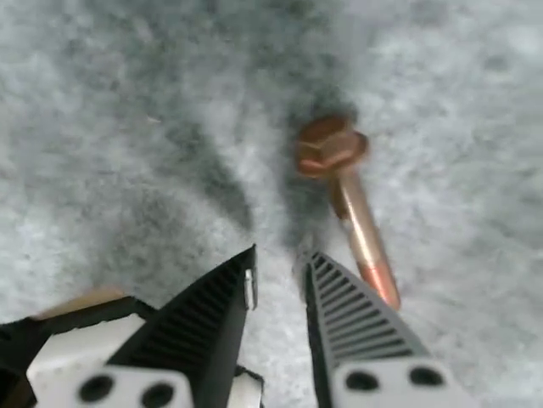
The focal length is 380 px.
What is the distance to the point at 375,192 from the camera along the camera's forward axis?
119 millimetres

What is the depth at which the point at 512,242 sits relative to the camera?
12.2 cm

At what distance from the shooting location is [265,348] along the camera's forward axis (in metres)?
0.16

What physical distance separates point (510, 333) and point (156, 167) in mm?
140

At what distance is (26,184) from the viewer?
0.13m

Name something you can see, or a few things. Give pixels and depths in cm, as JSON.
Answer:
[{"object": "grey tabletop", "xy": [128, 101], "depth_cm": 11.2}]

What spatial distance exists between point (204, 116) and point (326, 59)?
3.8 cm

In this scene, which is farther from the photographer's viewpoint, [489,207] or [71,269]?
[71,269]

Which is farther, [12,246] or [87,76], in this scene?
[12,246]

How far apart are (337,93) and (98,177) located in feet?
0.26

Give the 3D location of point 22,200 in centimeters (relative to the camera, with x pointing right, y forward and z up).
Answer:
(-8.6, 13.3, 0.1)

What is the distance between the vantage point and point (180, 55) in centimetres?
10.4

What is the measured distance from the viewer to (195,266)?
14.2 centimetres

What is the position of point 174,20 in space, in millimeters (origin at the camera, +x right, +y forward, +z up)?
(-25, 99, 47)

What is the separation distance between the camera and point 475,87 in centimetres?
10.0

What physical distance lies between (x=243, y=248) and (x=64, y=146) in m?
0.07

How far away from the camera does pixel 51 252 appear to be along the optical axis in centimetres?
14.4

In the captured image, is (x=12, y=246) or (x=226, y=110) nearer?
(x=226, y=110)
